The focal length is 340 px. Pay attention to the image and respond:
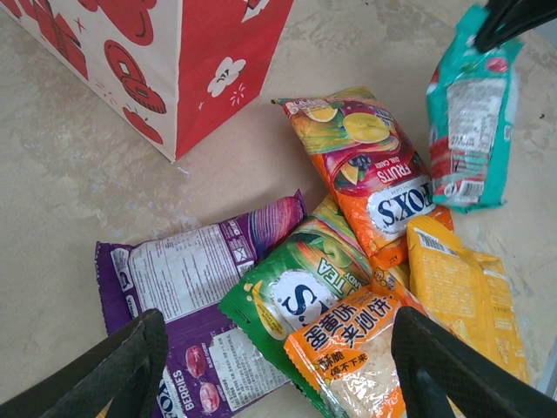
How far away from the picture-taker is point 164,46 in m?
0.17

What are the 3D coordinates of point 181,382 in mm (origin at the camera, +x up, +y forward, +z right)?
(-104, 200, -55)

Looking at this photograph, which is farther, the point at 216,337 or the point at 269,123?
the point at 269,123

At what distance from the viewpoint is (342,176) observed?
0.26m

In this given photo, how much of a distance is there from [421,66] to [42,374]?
459 millimetres

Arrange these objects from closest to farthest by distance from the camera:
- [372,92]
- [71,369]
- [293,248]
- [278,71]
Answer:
[71,369]
[293,248]
[278,71]
[372,92]

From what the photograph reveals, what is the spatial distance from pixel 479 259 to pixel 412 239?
0.09 meters

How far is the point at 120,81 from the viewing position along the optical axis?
0.22 m

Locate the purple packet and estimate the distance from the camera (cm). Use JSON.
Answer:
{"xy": [187, 288], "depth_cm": 21.1}

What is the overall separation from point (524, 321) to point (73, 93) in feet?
1.45

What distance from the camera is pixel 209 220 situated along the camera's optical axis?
0.27 metres

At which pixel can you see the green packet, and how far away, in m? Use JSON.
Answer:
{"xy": [296, 279], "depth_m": 0.216}

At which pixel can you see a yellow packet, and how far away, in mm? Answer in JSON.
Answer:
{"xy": [466, 300], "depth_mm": 250}

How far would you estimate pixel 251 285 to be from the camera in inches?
8.14

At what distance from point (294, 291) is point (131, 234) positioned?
0.410 ft

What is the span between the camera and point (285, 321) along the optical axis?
0.20m

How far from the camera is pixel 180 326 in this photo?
0.673 ft

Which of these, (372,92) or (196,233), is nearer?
(196,233)

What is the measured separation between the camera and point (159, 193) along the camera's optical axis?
262 millimetres

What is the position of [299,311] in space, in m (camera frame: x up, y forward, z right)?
(-0.064, 0.208, 0.015)
